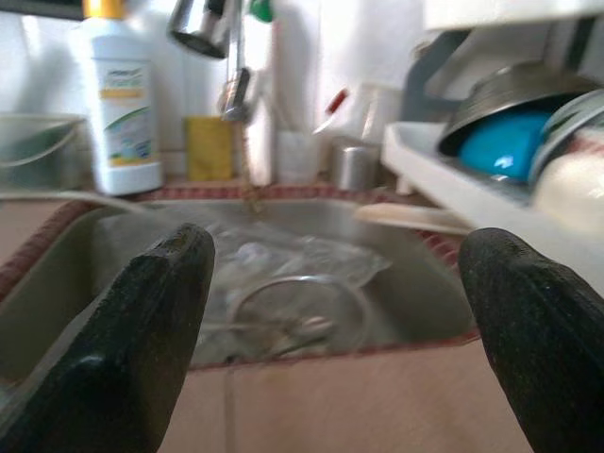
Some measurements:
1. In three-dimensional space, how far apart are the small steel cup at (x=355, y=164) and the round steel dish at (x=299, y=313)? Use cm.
22.3
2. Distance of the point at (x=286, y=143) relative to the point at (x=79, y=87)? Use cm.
28.3
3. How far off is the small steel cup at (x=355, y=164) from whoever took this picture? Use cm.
54.8
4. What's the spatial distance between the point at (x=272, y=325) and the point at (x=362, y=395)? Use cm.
27.2
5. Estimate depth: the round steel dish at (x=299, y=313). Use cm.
49.0
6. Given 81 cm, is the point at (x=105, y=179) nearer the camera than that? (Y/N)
Y.
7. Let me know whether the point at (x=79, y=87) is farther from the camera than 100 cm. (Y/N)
N.
